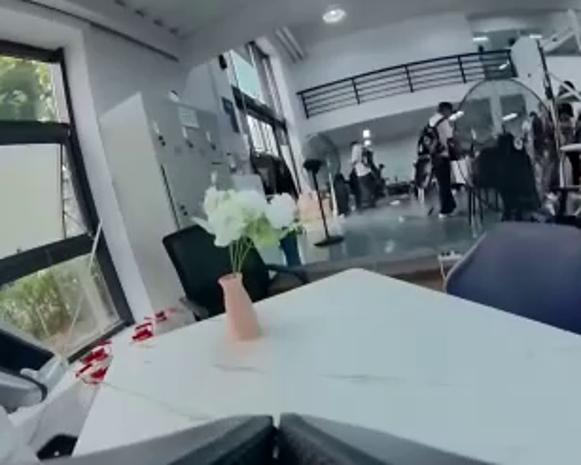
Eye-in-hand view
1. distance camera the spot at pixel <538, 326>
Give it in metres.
0.344 metres.
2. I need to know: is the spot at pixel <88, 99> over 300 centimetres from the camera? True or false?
False.
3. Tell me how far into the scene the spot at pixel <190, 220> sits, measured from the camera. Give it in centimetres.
176.6 centimetres.
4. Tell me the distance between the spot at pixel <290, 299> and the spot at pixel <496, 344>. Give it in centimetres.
47.8 centimetres.
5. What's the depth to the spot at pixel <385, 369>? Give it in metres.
0.359 metres.
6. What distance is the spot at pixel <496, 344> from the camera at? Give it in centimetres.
33.8 centimetres.
